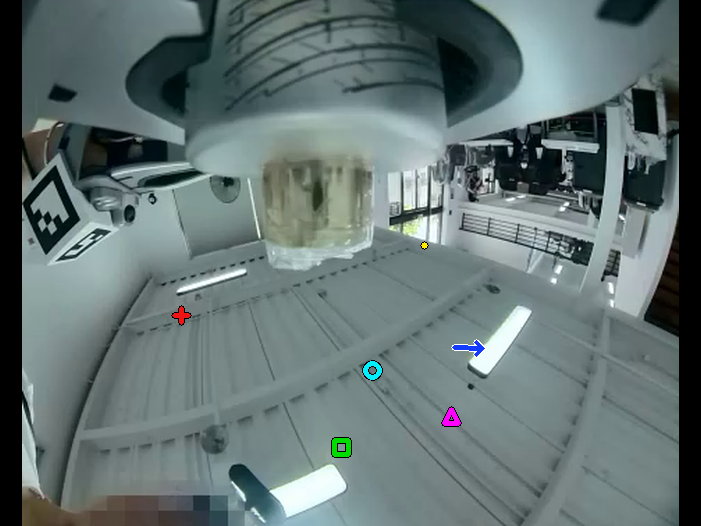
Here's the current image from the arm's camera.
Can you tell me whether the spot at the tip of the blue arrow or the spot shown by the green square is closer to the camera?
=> spot shown by the green square
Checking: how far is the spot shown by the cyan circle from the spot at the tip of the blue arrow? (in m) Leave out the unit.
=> 1.1
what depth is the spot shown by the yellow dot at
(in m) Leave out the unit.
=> 4.9
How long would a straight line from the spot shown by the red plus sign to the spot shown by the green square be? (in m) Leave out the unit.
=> 3.1
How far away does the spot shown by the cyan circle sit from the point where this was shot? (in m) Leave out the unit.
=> 2.1
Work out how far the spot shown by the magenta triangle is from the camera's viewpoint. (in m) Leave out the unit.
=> 1.6
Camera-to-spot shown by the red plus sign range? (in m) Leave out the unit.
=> 2.8
